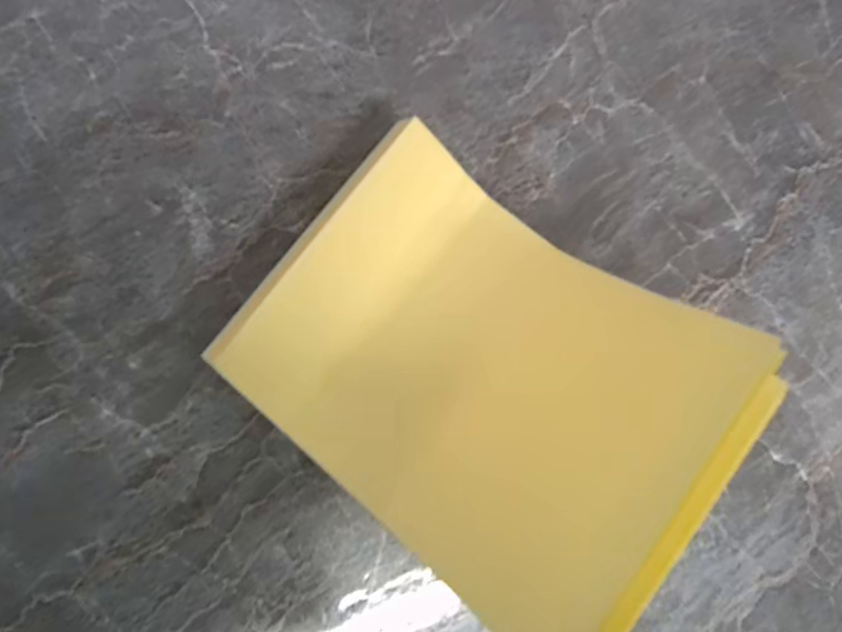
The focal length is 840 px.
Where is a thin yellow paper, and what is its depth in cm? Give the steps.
Position in the image: (529, 409)
Endpoints: (286, 256), (691, 534)
Size in the image = √((691 − 286)² + (534 − 256)²) = 491 px
Actual size ≈ 7.2 cm
Depth = focal length × actual size / size in the image = 840 × 7.2 / 491 = 12.3 cm
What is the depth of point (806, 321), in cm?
17.7
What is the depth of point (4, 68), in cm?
13.0
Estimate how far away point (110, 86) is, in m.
0.135
